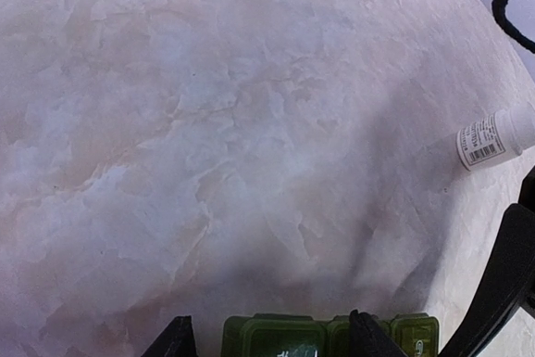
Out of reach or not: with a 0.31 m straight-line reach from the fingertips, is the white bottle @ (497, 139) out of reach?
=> Nope
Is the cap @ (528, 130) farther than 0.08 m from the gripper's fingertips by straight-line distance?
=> Yep
